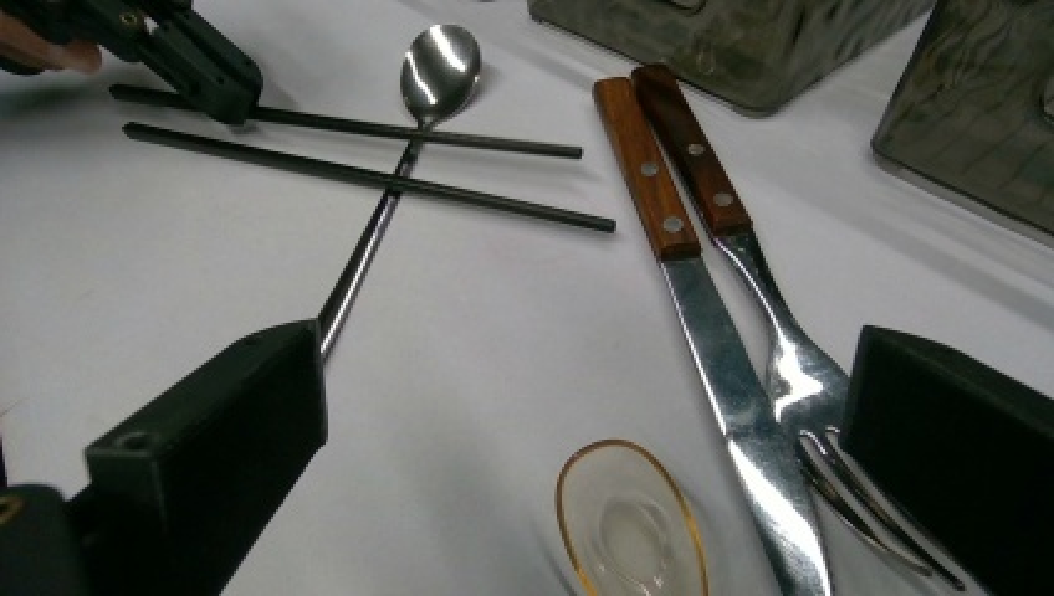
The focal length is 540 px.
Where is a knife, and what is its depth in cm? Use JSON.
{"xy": [756, 440], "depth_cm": 12.7}
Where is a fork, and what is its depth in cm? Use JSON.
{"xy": [806, 381], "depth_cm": 13.5}
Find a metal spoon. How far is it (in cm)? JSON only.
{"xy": [441, 63], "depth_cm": 23.4}
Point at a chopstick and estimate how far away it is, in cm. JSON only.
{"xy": [130, 93], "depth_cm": 27.7}
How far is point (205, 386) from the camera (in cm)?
6.3
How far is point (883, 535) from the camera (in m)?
0.11
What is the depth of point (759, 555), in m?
0.11
